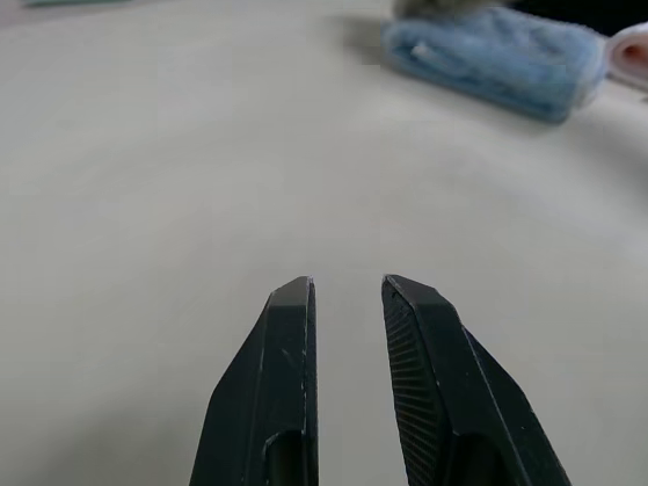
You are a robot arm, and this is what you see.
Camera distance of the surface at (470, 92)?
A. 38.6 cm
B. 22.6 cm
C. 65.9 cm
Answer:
A.
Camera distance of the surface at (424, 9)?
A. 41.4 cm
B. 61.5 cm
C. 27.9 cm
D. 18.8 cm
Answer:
A.
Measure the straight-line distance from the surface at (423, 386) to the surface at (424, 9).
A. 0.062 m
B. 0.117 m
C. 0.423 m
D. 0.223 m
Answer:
C.
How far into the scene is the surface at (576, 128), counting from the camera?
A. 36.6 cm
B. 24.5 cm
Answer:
A.
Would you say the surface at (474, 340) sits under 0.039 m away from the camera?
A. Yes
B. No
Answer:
B.
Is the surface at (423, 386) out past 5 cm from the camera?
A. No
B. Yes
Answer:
B.
